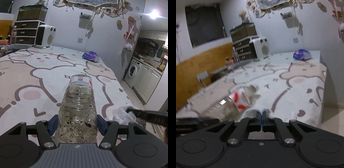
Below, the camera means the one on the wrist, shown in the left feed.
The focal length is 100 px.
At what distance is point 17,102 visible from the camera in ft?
0.595

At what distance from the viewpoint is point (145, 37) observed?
92.28 inches

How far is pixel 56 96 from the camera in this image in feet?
0.805

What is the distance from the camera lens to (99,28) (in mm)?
996

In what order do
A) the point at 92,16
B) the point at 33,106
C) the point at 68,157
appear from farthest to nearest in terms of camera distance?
the point at 92,16 → the point at 33,106 → the point at 68,157

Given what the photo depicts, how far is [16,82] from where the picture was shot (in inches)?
9.73

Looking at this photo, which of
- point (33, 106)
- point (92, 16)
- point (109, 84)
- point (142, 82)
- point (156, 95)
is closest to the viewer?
point (33, 106)

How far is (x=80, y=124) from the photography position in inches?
4.35

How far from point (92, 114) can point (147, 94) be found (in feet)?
7.713

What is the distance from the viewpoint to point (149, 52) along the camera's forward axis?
2.614 metres

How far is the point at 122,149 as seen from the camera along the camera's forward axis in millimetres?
53

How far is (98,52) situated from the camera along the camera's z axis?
3.698 feet

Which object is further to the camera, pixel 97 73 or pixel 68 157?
pixel 97 73

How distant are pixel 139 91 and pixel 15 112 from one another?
2697 millimetres

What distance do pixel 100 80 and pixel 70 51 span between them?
62.4cm

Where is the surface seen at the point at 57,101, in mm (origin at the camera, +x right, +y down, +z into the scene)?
(-65, 42, 231)

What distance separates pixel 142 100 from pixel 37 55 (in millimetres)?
2400

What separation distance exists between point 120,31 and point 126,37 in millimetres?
106

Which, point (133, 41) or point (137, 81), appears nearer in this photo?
point (133, 41)

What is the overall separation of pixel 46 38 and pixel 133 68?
273.3 cm

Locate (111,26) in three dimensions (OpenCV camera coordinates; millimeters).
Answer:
(336, -693, 972)

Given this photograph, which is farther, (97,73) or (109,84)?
(97,73)

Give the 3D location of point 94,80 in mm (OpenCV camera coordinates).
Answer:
(45, -14, 411)
